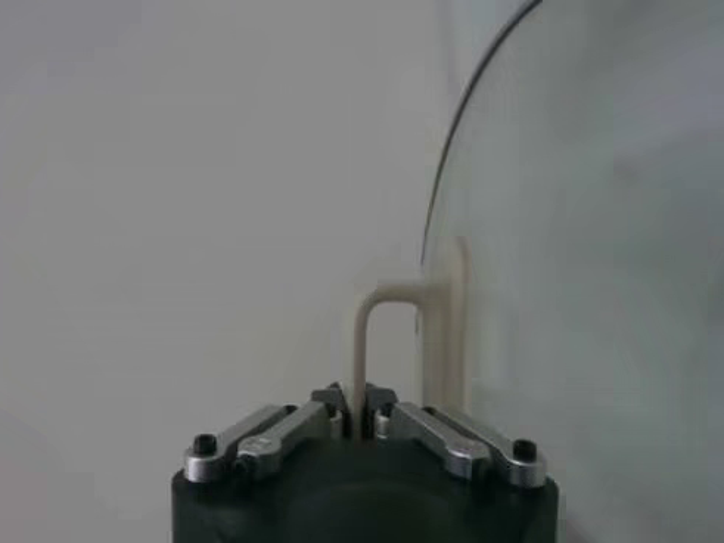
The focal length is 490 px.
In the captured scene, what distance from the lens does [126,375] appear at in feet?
1.723

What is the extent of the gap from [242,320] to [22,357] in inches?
9.59

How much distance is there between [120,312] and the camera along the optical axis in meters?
0.515

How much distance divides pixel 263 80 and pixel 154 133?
12.8cm

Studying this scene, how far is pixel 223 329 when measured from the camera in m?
0.534

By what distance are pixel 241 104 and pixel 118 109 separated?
0.415 feet

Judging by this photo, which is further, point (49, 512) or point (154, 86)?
point (49, 512)

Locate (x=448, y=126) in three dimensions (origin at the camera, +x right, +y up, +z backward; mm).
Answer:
(95, 160, -542)

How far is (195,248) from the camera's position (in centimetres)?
51.8

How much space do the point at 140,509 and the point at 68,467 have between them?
0.316 ft

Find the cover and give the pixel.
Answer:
(627, 279)

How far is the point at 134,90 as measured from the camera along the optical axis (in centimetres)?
48.8

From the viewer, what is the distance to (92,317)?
512mm

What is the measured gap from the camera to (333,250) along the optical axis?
0.542 metres

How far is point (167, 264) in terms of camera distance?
0.516 metres

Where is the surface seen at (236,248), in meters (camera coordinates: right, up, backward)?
(-0.138, 0.025, -0.525)

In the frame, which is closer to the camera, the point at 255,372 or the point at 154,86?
the point at 154,86

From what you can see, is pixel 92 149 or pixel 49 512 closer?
pixel 92 149
